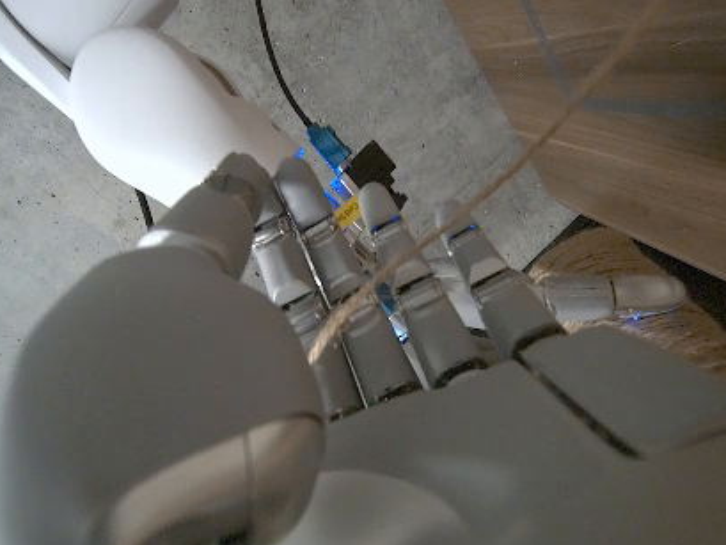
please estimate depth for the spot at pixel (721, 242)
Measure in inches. 19.4 in
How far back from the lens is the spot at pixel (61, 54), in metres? 0.192 m
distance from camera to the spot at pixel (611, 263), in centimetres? 21.4 cm
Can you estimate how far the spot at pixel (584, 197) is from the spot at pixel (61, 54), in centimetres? 76.3 cm
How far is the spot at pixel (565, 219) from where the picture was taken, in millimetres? 887 mm
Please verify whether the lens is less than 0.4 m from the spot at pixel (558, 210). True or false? false
